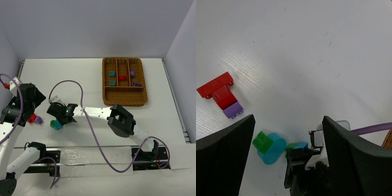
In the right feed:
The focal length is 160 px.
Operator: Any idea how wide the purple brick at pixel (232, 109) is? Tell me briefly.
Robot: About 3.1 centimeters.
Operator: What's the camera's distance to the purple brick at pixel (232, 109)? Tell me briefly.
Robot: Close to 29.2 centimeters.
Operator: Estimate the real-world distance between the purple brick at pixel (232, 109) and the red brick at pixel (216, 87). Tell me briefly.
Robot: Best guess: 5.1 centimeters.
